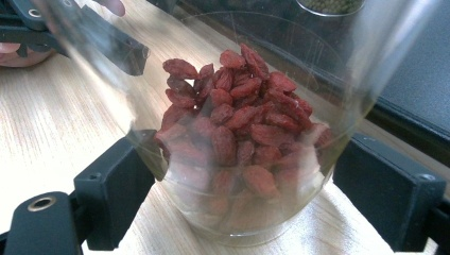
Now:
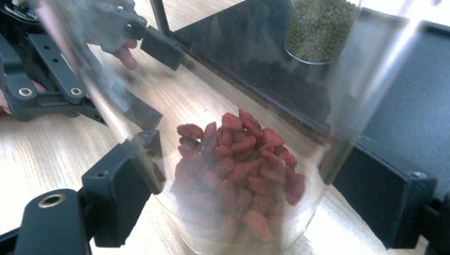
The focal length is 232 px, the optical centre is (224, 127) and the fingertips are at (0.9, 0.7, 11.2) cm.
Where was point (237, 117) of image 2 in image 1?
[239, 55]
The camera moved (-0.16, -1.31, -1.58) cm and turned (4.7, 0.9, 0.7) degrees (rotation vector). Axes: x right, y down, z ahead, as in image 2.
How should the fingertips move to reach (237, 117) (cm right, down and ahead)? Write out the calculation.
Same point in image 1: (239, 55)
Lens distortion: small
Without the rotation = (239, 55) rotated by (-4.7, -0.9, -0.7) degrees = (234, 75)
Shift in y = 75 - 117 = -42 px
Pixels from centre = 75 - 127 = -52 px
Depth = (focal length · move down - pixels from centre · move ahead) / shift = (232 · (-1.31) - (-52) · (-1.58)) / (-42) = (-303.92 - 82.16) / (-42) = -386.08 / (-42) = 9.2 cm
Right of the camera = (x - centre x) · depth / focal length = (237 - 224) · 9.2 / 232 = 0.5 cm
Down from the camera = (y - centre y) · depth / focal length = (117 - 127) · 9.2 / 232 = -0.4 cm
Offset = (right, down, depth) - fingertips = (0.5, -0.4, 9.2) - (0.9, 0.7, 11.2) = (-0.4, -1.1, -2.0) cm
Is that point where the fingertips would close? maybe
